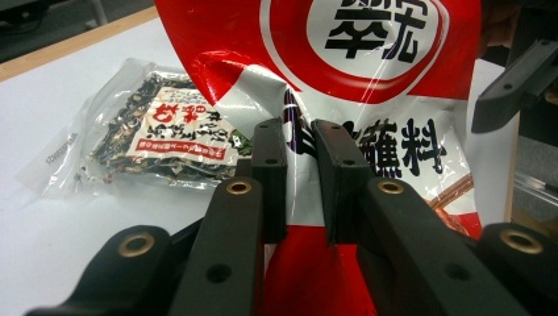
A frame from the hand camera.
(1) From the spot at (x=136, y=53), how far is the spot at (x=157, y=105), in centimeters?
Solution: 13.7 centimeters.
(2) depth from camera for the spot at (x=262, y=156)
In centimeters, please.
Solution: 8.5 centimeters.
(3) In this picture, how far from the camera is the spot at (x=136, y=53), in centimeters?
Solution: 36.9 centimeters.
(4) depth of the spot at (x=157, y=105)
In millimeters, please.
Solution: 283 millimeters.
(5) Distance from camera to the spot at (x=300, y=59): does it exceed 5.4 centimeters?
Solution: Yes.
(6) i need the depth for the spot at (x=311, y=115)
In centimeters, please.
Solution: 11.0 centimeters.
